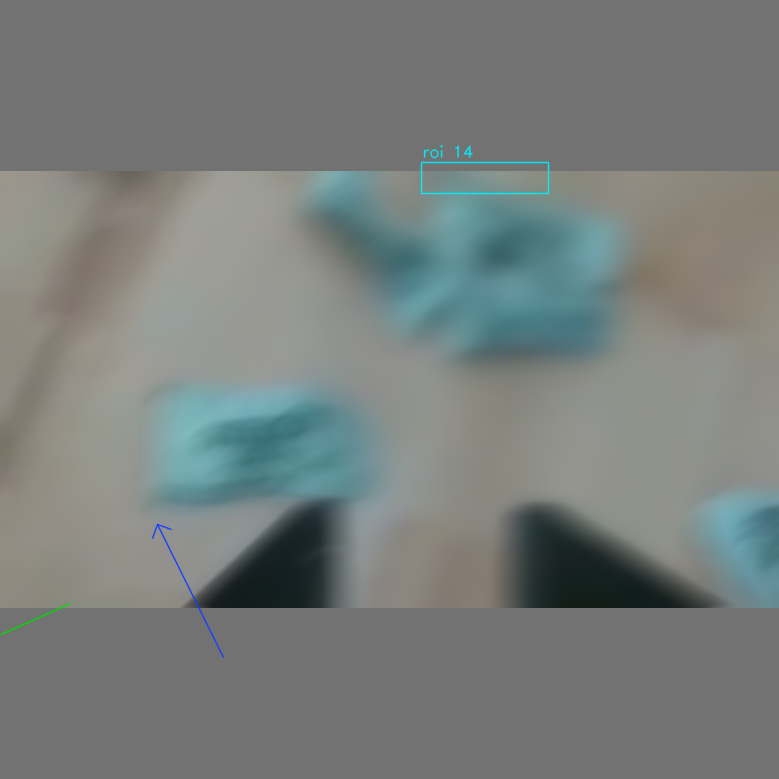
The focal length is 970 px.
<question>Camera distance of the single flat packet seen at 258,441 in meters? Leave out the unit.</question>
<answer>0.264</answer>
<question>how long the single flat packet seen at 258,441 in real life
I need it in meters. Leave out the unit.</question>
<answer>0.058</answer>
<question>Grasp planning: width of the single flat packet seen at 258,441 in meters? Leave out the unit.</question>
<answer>0.031</answer>
